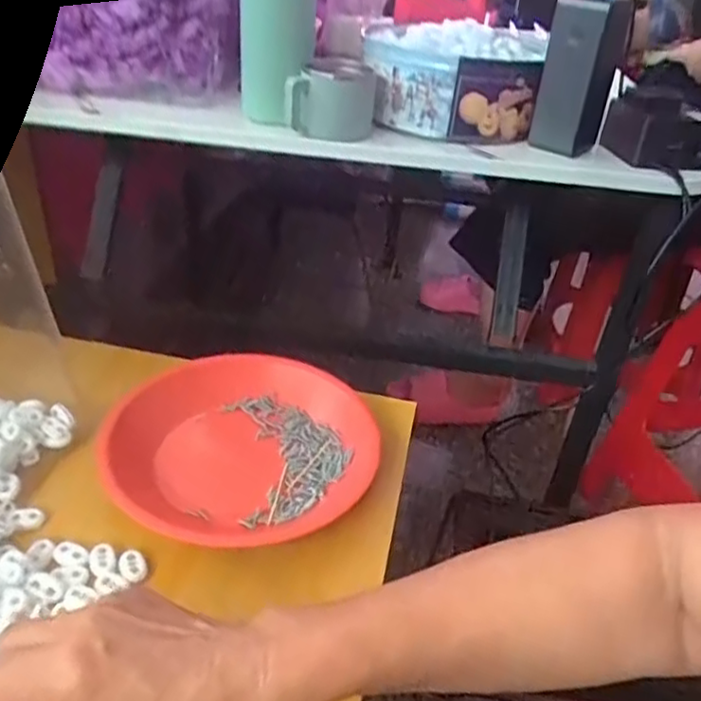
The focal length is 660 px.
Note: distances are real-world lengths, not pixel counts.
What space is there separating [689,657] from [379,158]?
1.517 ft

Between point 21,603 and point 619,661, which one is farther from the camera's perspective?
point 21,603

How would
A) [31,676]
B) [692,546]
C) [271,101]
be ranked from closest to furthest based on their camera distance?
1. [31,676]
2. [692,546]
3. [271,101]

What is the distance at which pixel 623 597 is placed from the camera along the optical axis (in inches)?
12.74

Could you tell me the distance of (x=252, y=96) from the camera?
24.77 inches

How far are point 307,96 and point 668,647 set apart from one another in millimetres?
497

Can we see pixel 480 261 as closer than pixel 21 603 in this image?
No

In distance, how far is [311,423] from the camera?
528mm

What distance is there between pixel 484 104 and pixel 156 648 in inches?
20.99

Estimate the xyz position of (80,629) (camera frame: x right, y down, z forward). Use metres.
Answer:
(-0.120, 0.124, 0.295)

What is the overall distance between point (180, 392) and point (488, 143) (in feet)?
1.191

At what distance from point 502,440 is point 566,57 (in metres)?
0.765

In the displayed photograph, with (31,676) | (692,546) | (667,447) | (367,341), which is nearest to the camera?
(31,676)

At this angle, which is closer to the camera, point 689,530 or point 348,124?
point 689,530

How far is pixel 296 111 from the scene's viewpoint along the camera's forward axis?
0.600 m

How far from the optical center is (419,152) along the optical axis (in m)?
0.610

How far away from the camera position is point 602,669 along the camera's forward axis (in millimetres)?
333

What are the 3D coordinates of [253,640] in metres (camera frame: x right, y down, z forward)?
(-0.045, 0.134, 0.306)

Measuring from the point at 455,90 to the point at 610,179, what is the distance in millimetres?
163

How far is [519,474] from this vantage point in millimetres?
1273

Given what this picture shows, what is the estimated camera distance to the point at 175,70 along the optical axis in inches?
26.14

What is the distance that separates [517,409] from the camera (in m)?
1.299

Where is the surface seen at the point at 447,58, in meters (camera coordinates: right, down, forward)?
(0.090, -0.270, 0.614)
